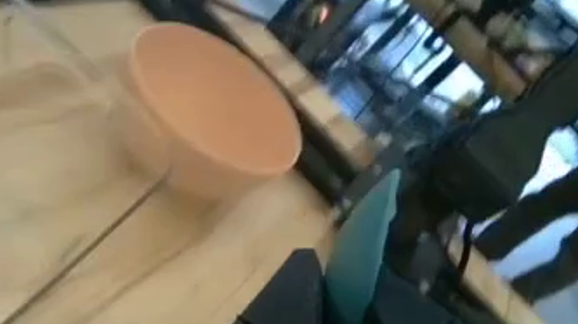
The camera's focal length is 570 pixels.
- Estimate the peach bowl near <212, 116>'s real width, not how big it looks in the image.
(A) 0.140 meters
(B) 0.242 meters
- (A)
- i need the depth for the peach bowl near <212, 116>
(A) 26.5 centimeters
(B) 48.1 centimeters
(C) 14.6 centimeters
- (B)
